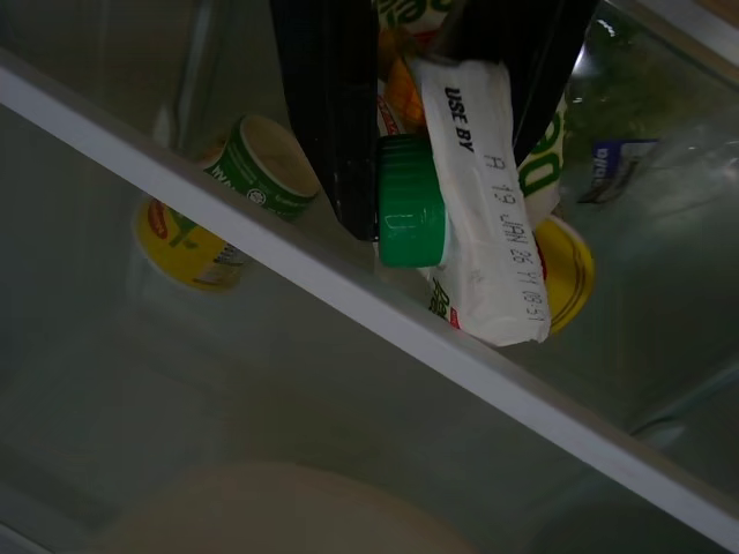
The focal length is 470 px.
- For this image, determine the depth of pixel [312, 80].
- 6.9 centimeters or so.
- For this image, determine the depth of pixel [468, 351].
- 10.9 centimeters or so.
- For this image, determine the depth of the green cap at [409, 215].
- 8.3 centimeters or so.
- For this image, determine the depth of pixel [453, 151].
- 7.2 centimeters or so.
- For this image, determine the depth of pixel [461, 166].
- 7.3 centimeters or so.
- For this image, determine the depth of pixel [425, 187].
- 8.2 centimeters or so.
